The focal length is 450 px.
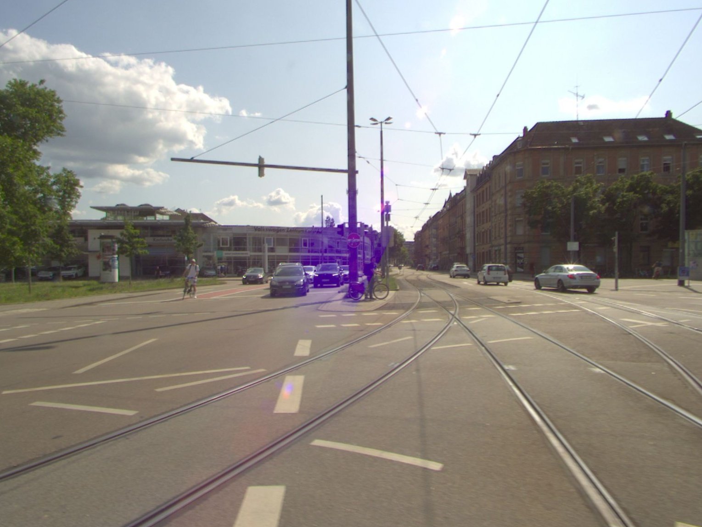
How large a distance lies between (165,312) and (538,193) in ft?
147

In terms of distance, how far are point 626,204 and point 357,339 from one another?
161ft

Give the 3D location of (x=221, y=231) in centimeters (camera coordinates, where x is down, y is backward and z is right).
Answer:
(-450, -6560, -1912)

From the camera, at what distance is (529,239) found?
5829 centimetres

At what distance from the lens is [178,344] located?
27.3ft

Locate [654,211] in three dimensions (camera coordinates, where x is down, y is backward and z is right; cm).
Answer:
(-552, -5154, 3356)

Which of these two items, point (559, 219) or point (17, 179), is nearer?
point (17, 179)

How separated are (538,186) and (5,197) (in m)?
50.2

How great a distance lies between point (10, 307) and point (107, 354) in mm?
13159

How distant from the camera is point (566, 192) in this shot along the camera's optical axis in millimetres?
48741

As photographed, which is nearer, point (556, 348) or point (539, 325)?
point (556, 348)

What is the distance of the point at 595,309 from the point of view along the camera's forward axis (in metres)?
15.5

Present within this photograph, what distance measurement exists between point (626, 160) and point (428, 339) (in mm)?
60188

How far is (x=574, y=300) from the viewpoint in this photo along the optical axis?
64.4 ft

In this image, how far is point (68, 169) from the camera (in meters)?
40.3

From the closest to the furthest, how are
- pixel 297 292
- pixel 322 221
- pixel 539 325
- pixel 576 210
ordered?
pixel 539 325 < pixel 297 292 < pixel 576 210 < pixel 322 221

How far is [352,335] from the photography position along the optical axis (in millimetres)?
9603

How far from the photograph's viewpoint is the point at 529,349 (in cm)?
818

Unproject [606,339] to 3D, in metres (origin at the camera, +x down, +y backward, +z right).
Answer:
(1.48, -9.37, 5.17)

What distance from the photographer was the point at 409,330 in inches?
412

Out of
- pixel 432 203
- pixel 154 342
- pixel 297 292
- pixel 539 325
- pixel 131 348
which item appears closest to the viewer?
pixel 131 348

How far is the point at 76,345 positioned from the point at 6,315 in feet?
29.3

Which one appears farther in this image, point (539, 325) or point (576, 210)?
point (576, 210)
